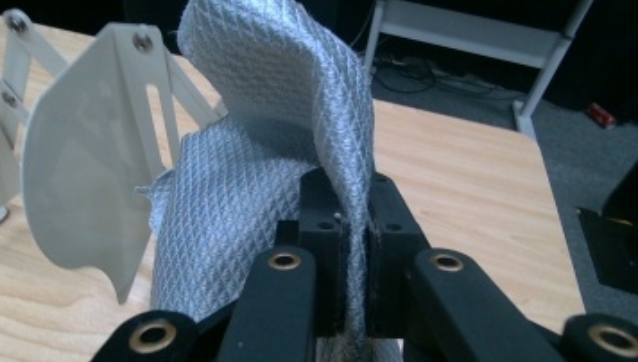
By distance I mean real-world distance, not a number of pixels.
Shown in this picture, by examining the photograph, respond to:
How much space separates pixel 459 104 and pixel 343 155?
1847mm

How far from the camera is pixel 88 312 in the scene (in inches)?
9.26

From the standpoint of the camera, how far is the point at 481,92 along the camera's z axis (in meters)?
1.899

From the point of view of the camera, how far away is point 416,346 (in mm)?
74

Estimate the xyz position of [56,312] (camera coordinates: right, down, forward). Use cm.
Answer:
(-16.1, 8.1, 23.3)

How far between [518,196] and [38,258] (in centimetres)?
39.4

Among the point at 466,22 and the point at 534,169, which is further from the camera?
the point at 466,22

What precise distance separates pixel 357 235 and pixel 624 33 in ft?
6.867

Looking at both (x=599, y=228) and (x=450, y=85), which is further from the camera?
(x=450, y=85)

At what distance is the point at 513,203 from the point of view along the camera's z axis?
1.171 ft

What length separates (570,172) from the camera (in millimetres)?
1492

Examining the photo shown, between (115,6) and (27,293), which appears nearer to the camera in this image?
(27,293)

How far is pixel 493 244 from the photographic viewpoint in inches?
12.44

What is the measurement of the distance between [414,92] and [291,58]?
6.022ft

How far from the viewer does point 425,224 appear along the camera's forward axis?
323 millimetres

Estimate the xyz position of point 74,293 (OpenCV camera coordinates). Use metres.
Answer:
(-0.157, 0.072, 0.244)

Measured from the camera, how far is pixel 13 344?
216 millimetres
